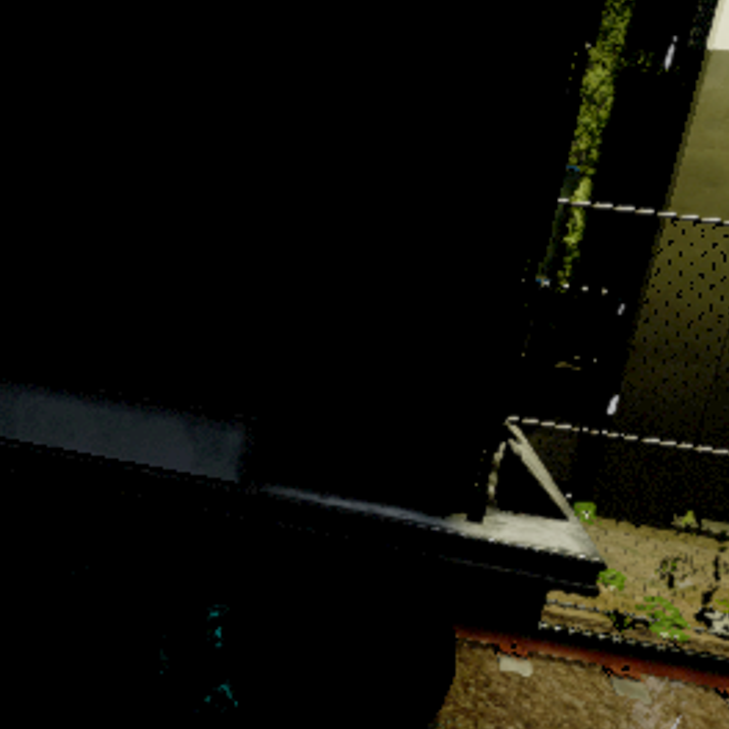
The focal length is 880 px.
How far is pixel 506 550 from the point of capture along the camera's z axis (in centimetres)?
333

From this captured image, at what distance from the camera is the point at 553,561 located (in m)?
3.33

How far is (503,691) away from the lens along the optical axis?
5333 millimetres

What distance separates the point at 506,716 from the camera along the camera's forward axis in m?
5.02

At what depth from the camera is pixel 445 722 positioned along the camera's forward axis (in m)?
4.81

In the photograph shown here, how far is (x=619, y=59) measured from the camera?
12.7 meters

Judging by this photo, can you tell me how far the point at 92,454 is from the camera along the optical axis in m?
3.40

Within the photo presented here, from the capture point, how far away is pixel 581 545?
11.4 feet

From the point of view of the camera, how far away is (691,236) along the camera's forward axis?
10.7 m
